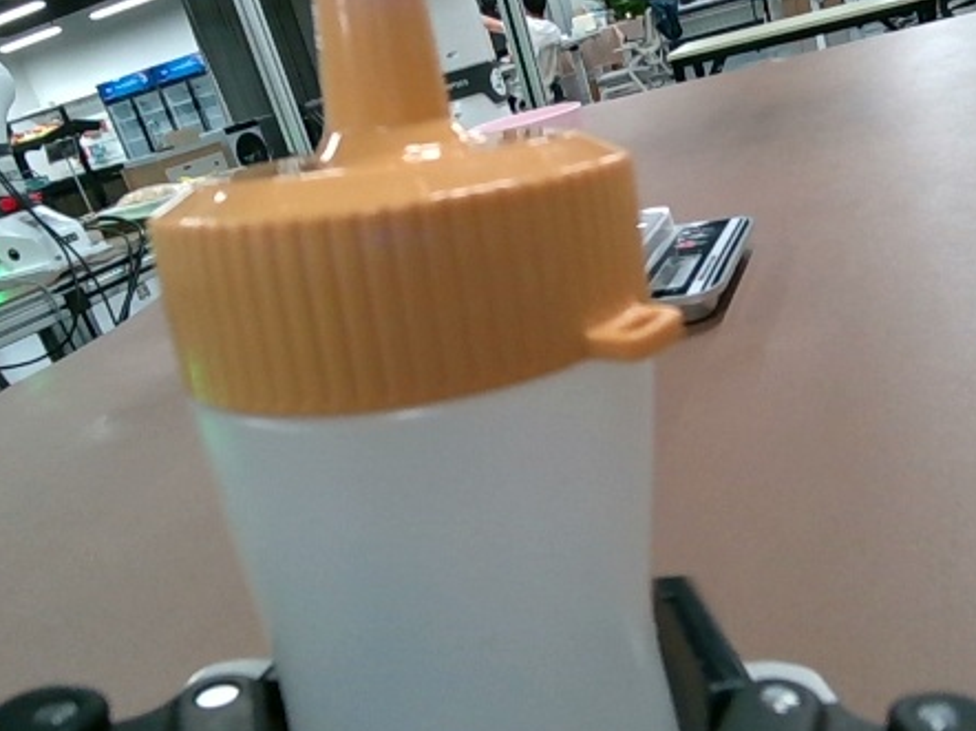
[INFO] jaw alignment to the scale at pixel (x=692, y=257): right by 0.078 meters, up by 0.046 meters
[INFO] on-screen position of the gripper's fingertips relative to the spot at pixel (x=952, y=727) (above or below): above
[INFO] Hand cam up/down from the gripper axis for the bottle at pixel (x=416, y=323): up
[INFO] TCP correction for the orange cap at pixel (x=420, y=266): left by 0.005 meters, up by 0.073 meters
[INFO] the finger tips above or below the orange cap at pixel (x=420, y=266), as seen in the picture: below
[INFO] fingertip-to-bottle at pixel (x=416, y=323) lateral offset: left by 0.006 meters
